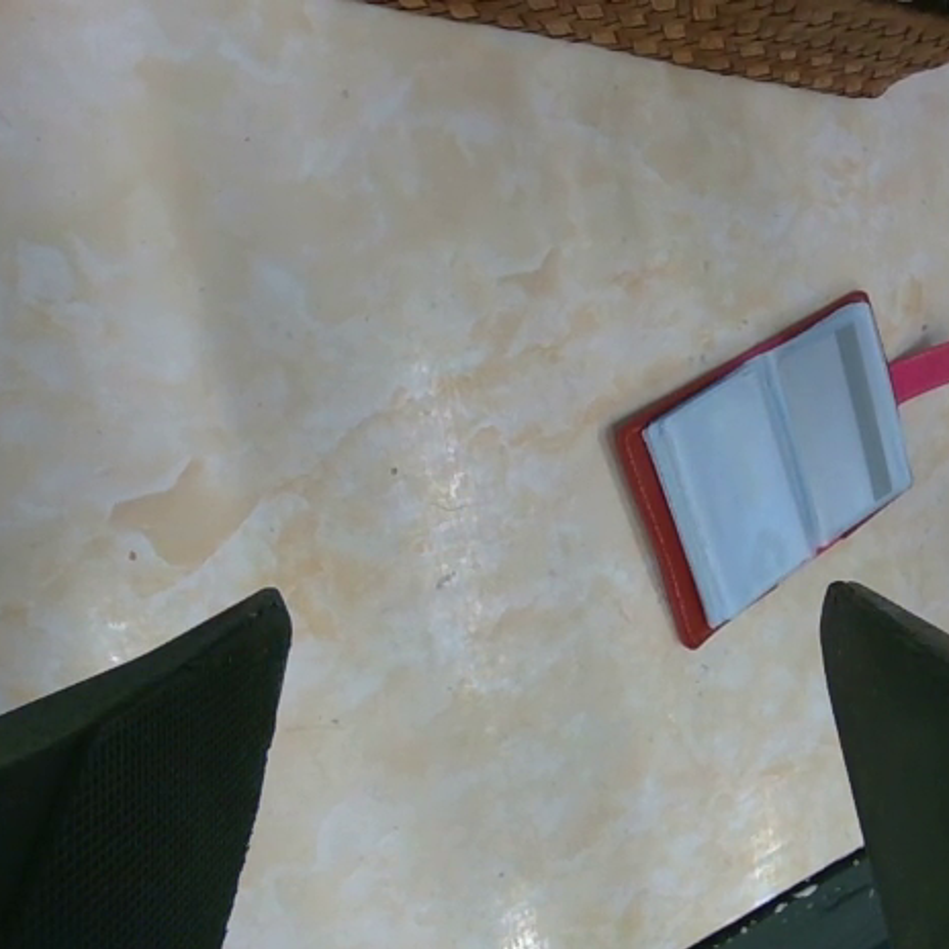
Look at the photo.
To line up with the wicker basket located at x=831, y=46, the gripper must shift right.
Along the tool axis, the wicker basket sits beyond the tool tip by 27.0 centimeters.
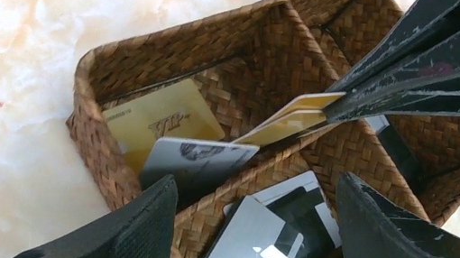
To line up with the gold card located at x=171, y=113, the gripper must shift left.
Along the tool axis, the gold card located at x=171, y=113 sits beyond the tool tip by 11.3 centimeters.
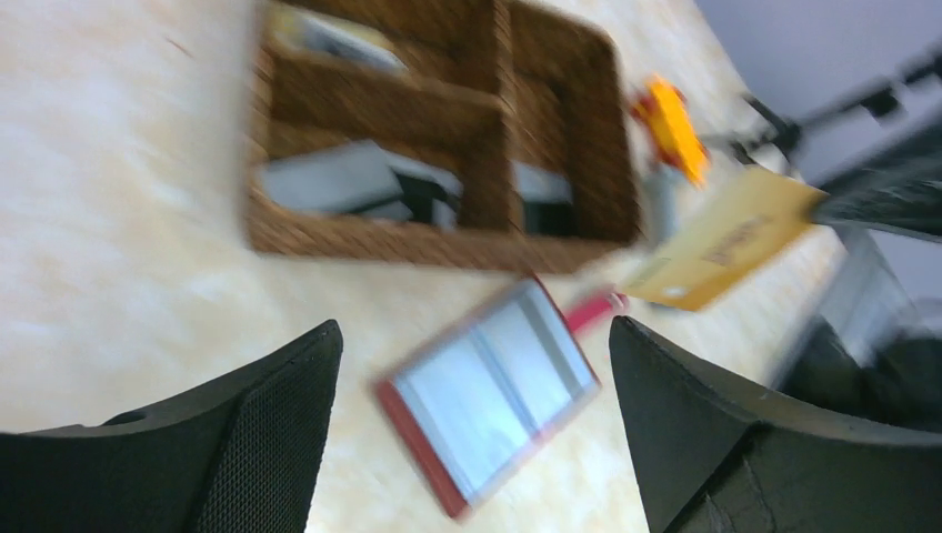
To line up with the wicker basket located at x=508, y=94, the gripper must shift right.
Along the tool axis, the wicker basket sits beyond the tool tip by 21.2 centimeters.
